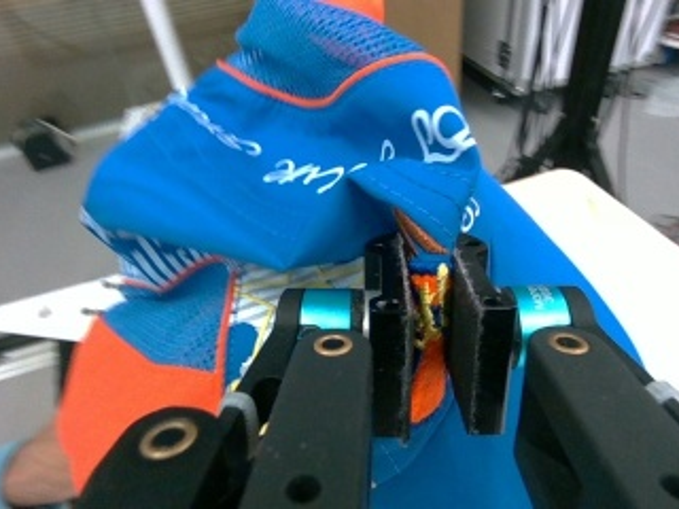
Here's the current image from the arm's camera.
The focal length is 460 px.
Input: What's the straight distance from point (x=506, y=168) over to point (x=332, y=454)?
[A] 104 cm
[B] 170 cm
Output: [B] 170 cm
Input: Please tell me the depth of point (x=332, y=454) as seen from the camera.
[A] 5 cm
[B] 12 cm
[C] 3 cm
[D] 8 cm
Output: [A] 5 cm
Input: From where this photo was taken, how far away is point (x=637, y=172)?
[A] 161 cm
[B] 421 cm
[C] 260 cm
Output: [A] 161 cm
